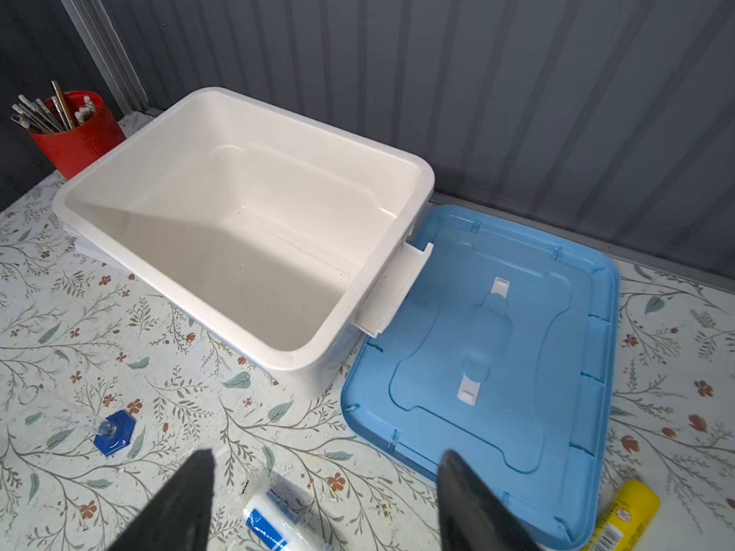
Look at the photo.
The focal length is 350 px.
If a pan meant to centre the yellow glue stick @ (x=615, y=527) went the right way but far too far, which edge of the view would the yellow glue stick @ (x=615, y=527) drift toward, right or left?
left
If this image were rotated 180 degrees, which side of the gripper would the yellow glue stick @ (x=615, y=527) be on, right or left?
left
